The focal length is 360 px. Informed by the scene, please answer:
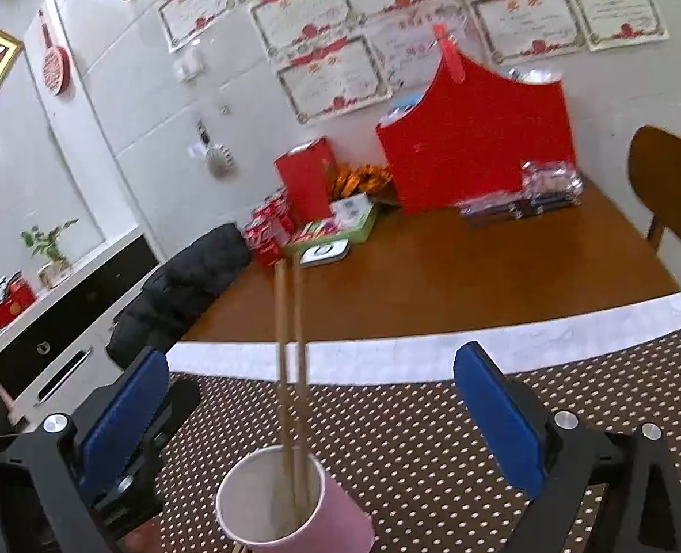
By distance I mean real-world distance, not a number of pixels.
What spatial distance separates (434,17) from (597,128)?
19.50 inches

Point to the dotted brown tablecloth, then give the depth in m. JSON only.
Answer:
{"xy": [425, 439], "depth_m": 0.306}

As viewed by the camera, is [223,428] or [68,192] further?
[68,192]

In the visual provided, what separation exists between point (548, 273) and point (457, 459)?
0.288 meters

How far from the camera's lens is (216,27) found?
0.801 meters

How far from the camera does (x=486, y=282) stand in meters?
0.472

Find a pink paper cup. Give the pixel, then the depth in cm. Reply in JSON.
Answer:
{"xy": [308, 529], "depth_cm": 16.8}

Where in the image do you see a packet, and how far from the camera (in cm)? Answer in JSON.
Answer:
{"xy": [531, 192], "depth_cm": 59.9}

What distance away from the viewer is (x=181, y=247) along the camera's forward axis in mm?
1345

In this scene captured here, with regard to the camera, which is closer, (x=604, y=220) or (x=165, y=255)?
(x=604, y=220)

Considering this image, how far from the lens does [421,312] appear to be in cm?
47.8

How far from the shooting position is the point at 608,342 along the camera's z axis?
0.289m

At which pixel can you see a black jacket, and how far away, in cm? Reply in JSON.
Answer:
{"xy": [189, 272], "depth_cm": 80.2}

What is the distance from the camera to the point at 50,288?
962mm

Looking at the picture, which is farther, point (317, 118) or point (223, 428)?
point (317, 118)

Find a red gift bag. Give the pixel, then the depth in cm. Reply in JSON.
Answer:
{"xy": [477, 145], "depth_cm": 63.3}

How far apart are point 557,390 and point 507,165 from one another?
1.637 ft

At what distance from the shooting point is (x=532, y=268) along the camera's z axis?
452 millimetres

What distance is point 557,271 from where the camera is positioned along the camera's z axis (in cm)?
42.2

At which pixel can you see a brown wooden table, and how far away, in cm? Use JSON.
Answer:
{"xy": [454, 278], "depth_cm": 51.4}

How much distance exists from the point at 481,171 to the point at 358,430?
21.81 inches

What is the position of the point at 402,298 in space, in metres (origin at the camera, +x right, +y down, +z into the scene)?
(0.092, 0.033, 0.523)

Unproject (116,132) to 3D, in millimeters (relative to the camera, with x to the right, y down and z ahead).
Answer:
(-877, -555, 1112)
